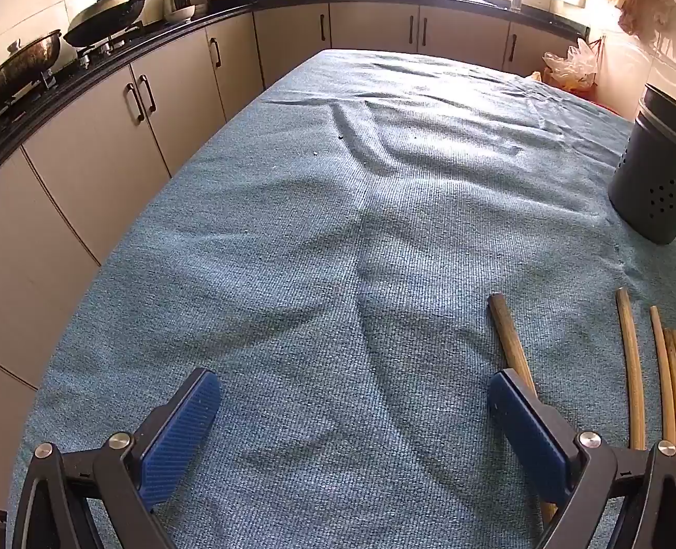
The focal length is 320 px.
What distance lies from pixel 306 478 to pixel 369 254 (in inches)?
3.98

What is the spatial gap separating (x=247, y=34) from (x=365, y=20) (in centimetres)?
52.0

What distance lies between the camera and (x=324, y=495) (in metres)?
0.088

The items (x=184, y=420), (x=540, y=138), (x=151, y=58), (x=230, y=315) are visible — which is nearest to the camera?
(x=184, y=420)

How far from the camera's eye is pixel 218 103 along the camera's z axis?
107.8 centimetres

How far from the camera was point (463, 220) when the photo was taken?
0.162 m

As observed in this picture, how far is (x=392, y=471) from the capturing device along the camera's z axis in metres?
0.093

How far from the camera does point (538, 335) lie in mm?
119

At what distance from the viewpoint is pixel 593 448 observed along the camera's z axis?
53 mm

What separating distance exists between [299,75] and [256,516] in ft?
1.280

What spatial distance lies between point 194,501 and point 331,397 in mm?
67

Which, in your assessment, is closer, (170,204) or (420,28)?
(170,204)

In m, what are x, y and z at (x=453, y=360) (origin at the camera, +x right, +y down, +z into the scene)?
(0.045, 0.034, 0.116)

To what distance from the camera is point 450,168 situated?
19.2cm

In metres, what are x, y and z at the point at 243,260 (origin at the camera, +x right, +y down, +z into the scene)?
(-0.046, -0.007, 0.150)

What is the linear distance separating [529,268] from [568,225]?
56 millimetres

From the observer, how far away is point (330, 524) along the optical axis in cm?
8.2

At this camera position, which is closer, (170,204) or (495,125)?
(170,204)

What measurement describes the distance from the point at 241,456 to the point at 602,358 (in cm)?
16.3

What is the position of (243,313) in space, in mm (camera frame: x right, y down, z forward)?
(-41, 17, 132)

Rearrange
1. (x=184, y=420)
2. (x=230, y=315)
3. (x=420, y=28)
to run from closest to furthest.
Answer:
1. (x=184, y=420)
2. (x=230, y=315)
3. (x=420, y=28)

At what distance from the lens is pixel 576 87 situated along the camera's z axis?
0.753 metres

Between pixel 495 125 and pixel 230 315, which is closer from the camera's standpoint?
pixel 230 315
